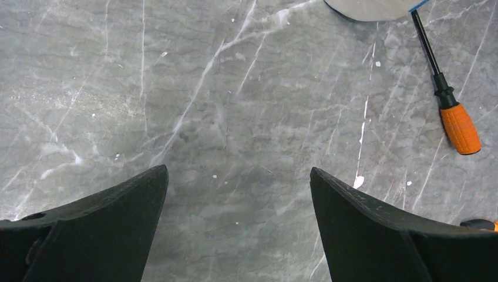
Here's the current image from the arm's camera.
Prompt: Horizontally speaking, is the screwdriver at x=460, y=130 right of the tool tip? True or false?
Response: True.

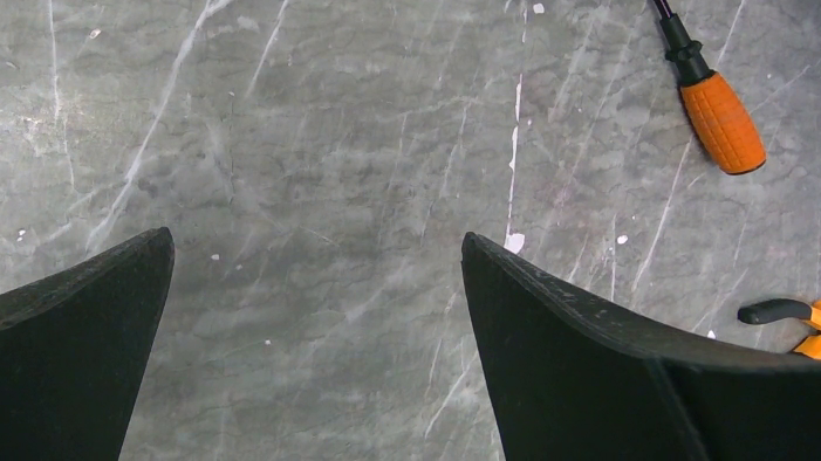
Prompt: Horizontally speaking, is the screwdriver at x=722, y=122 right of the tool tip? True or false?
Response: True.

